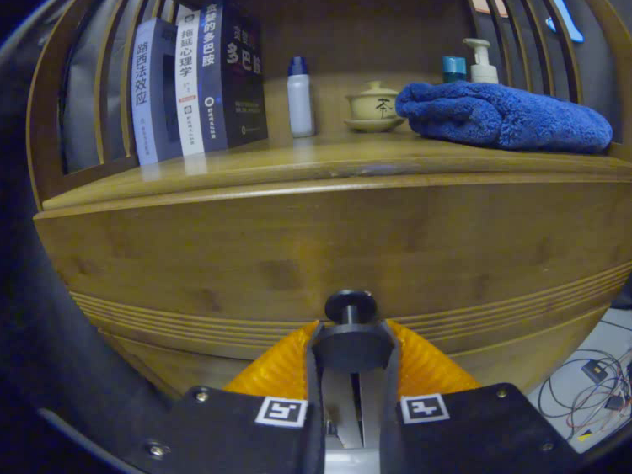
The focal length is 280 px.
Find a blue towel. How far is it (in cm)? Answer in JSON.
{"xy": [465, 112], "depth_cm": 16.6}
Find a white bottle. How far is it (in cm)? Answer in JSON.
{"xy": [300, 112], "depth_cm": 33.7}
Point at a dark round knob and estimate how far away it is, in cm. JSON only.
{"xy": [349, 306], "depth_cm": 13.6}
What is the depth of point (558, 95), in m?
0.229
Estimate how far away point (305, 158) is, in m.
0.143
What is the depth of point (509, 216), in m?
0.127
